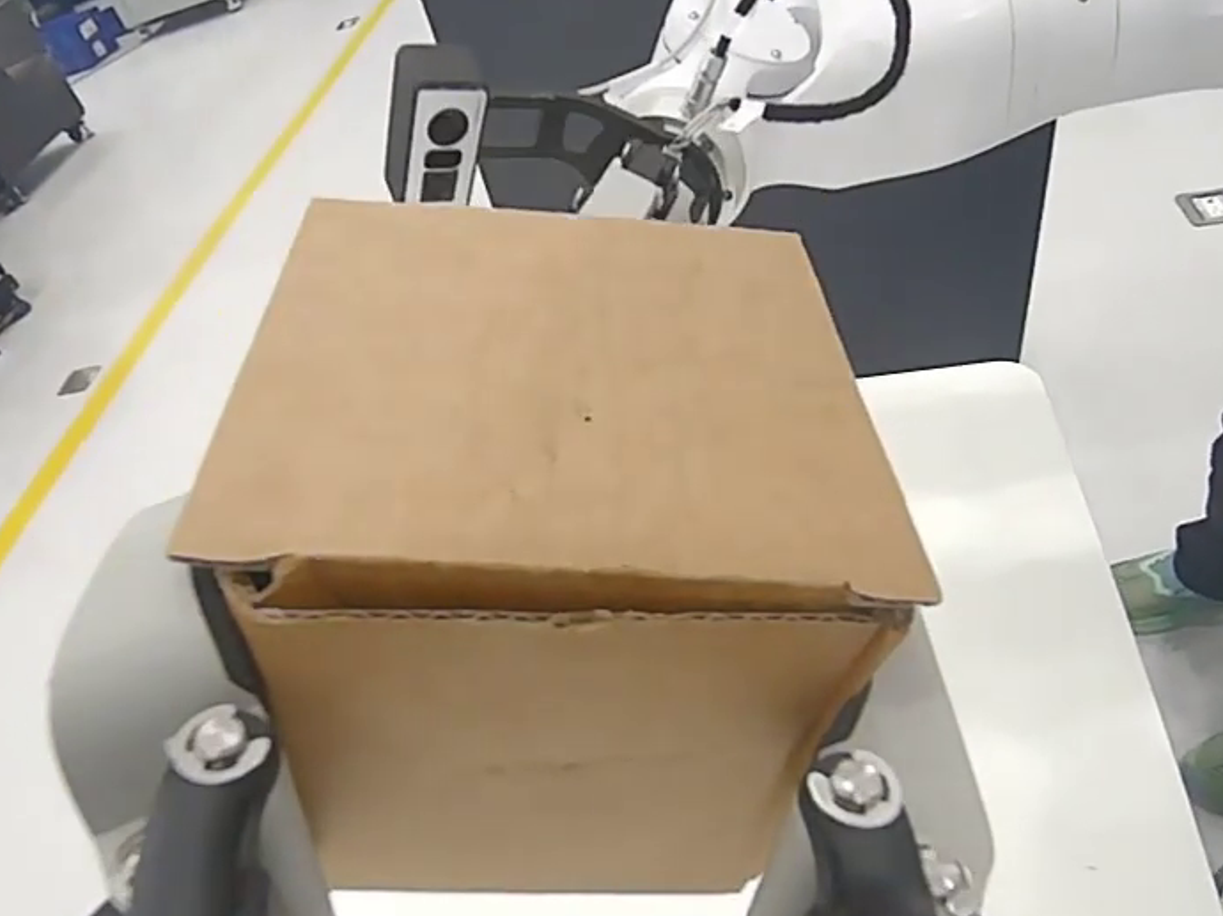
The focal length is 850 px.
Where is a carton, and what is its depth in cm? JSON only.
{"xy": [550, 406], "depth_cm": 10.6}
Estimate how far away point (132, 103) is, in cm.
439.5
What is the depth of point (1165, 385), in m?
1.443
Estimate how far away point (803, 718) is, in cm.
10.4
